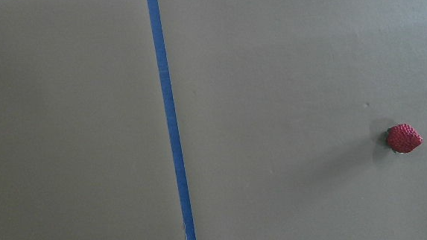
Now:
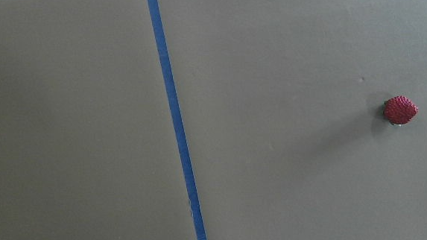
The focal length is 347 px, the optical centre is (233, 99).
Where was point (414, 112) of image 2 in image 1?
[419, 143]
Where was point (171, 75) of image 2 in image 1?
[171, 93]
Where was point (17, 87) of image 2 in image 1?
[3, 99]
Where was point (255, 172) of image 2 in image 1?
[253, 196]
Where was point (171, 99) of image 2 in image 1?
[170, 118]
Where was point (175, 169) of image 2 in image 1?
[170, 191]
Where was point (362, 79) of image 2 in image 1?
[367, 104]
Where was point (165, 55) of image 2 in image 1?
[165, 71]
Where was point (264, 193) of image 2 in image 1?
[262, 218]
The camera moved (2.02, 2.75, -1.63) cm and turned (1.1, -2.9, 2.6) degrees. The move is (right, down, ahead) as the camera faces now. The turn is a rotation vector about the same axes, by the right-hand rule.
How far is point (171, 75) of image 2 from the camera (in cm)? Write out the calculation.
In image 1: (171, 93)
Lens distortion: small
Without the rotation = (171, 93) rotated by (-1.1, 2.9, -2.6) degrees = (189, 102)
Shift in y = 102 - 75 = 27 px
Pixels from centre = 102 - 99 = 3 px
Depth = (focal length * move down - pixels from centre * move ahead) / shift = (347 * 2.75 - 3 * (-1.63)) / 27 = (954.25 - (-4.89)) / 27 = 959.14 / 27 = 35.5 cm
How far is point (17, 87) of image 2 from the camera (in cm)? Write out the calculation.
In image 1: (3, 99)
Lens distortion: small
Without the rotation = (3, 99) rotated by (-1.1, 2.9, -2.6) degrees = (28, 115)
Shift in y = 115 - 87 = 28 px
Pixels from centre = 115 - 99 = 16 px
Depth = (focal length * move down - pixels from centre * move ahead) / shift = (347 * 2.75 - 16 * (-1.63)) / 28 = (954.25 - (-26.08)) / 28 = 980.33 / 28 = 35.0 cm
